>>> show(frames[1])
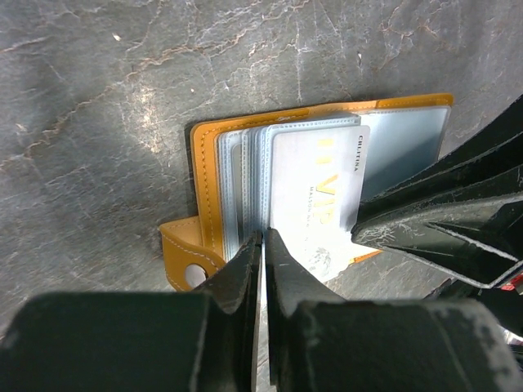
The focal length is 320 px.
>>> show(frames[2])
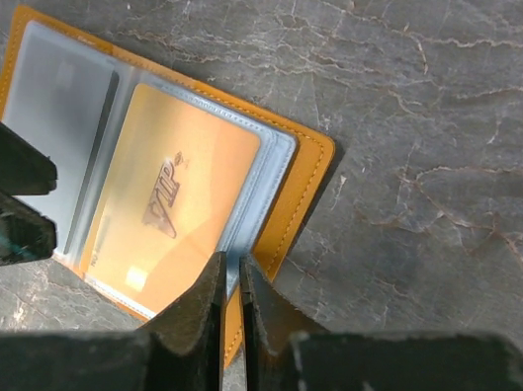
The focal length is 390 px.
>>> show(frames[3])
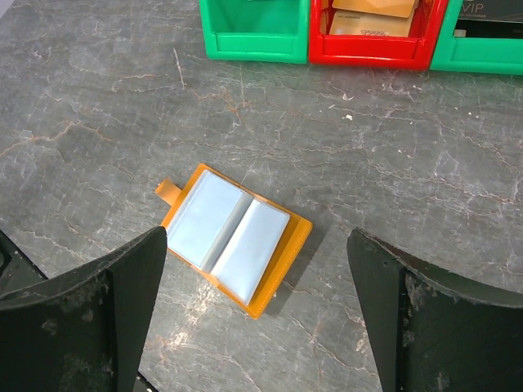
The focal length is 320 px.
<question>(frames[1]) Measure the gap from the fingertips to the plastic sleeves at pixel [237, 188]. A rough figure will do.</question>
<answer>28mm</answer>
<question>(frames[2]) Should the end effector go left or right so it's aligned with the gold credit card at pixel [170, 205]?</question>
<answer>left</answer>
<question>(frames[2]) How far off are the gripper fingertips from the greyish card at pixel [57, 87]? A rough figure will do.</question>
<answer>112mm</answer>
